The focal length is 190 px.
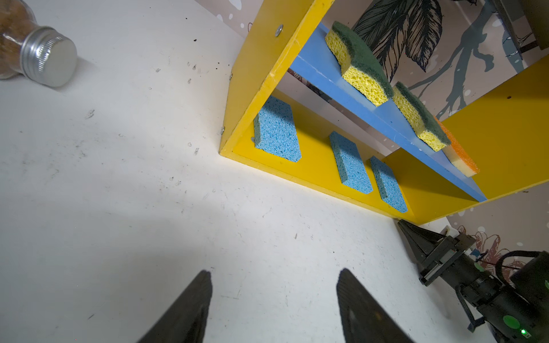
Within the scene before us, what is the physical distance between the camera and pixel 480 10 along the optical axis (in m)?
0.448

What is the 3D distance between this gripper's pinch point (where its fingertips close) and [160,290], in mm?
108

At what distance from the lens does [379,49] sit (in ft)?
1.698

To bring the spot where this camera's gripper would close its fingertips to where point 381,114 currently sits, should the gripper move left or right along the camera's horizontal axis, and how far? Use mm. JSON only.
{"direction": "right", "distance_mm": 122}

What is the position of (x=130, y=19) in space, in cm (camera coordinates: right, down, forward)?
(-20.6, -19.9, 27.7)

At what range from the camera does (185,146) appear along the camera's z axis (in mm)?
224

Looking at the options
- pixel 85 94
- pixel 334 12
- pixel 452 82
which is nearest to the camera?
pixel 85 94

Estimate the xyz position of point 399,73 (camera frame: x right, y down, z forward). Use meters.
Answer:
(0.364, -0.253, 0.558)

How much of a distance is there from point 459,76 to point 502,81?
0.124m

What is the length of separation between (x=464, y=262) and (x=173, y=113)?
50.2 cm

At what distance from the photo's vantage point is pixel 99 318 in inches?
4.90

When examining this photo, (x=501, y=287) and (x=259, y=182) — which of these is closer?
(x=259, y=182)

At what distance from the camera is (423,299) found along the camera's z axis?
34.4cm

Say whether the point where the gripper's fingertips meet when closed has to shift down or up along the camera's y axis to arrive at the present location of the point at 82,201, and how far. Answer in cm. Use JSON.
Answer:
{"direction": "up", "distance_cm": 2.6}

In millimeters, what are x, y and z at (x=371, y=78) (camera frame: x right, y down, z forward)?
(104, -87, 203)

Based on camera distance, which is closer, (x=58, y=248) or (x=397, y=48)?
(x=58, y=248)

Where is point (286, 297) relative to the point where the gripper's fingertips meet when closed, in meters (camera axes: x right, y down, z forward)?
(0.014, 0.076, 0.107)

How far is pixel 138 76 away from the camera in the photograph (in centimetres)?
23.6

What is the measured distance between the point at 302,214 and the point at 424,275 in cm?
29.8

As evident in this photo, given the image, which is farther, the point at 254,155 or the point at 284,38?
the point at 254,155

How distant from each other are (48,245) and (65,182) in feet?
0.145

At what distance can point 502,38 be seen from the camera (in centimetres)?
48.3

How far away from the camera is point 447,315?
0.359 m

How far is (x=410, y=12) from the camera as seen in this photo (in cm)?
45.9

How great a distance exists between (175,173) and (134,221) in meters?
0.056

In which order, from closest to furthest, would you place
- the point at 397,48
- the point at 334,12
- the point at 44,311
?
the point at 44,311
the point at 334,12
the point at 397,48

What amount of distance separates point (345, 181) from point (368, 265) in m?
0.131
